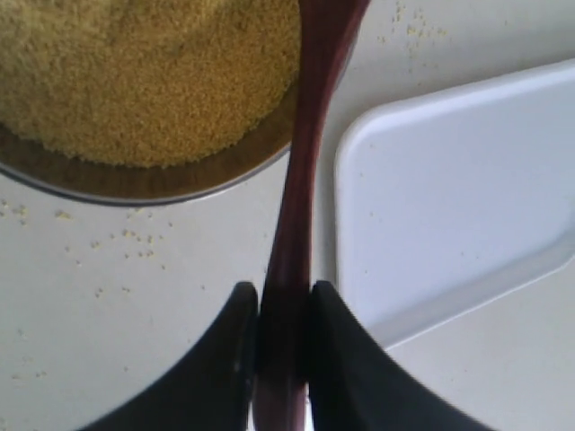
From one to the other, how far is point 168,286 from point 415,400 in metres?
0.20

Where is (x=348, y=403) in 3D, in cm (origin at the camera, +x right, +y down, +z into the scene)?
(0.9, 3.1, 6.6)

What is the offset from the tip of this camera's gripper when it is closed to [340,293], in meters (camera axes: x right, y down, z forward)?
(0.037, 0.033, 0.175)

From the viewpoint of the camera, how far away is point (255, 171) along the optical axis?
0.16 meters

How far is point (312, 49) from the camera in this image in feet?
0.35

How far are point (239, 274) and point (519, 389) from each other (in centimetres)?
41.5

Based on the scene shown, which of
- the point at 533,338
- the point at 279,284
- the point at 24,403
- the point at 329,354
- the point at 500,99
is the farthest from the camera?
the point at 533,338

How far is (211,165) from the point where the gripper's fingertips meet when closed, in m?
0.07

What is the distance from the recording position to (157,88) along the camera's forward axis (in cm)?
15.9

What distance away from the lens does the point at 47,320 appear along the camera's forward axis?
0.22 meters

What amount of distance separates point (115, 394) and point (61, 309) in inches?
2.72

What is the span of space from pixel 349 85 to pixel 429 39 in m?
0.06

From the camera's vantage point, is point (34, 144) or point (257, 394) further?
point (34, 144)

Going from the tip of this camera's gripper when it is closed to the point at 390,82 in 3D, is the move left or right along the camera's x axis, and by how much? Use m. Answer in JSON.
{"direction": "right", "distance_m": 0.060}

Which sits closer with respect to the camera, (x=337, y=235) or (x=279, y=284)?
(x=279, y=284)

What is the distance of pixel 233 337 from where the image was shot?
3.43 inches

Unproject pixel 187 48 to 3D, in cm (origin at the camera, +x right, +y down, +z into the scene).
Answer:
(-3.5, -5.3, 15.9)

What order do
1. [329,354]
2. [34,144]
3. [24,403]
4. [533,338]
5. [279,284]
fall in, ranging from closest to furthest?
[329,354] < [279,284] < [34,144] < [24,403] < [533,338]

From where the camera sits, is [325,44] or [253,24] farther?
[253,24]

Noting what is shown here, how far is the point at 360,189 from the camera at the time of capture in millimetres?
274

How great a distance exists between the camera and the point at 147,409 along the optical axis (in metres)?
0.06

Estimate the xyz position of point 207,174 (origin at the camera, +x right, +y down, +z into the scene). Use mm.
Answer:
(-29, -8, 164)

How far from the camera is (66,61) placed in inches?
5.62

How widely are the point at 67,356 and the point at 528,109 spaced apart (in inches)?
12.96

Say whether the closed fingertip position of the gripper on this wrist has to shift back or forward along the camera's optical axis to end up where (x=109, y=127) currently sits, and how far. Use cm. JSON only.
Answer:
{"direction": "forward", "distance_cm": 3.5}

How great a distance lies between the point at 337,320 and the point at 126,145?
0.10m

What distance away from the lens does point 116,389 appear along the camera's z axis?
25.5cm
